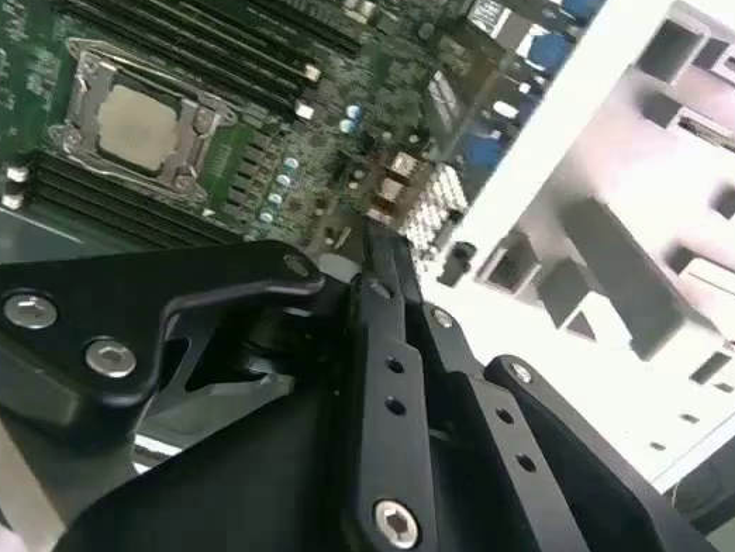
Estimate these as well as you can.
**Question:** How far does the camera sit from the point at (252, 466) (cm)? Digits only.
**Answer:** 7.2

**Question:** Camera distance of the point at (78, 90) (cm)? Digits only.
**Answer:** 31.8

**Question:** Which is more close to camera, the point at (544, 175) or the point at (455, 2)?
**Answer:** point at (544, 175)

